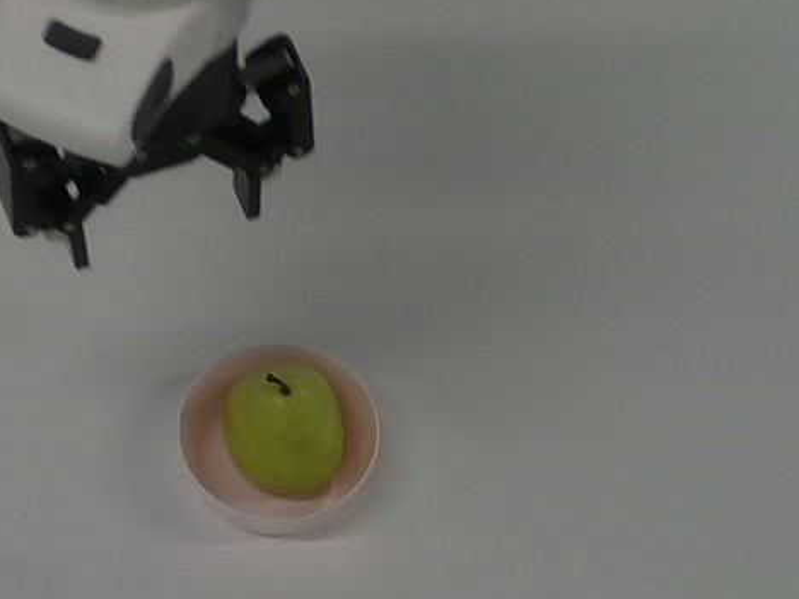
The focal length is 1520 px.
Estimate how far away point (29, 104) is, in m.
0.560
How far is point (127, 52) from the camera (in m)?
0.557
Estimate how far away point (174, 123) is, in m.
0.637
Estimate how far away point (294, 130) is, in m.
0.717
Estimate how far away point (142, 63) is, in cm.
55.8
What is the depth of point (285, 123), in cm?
70.9
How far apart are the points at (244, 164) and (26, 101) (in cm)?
18.3
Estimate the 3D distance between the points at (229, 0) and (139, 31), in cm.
4.5
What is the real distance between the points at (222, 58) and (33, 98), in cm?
9.9
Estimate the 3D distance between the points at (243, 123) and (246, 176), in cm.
2.6
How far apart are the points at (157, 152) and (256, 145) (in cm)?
5.3
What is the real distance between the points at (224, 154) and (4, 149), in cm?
10.1
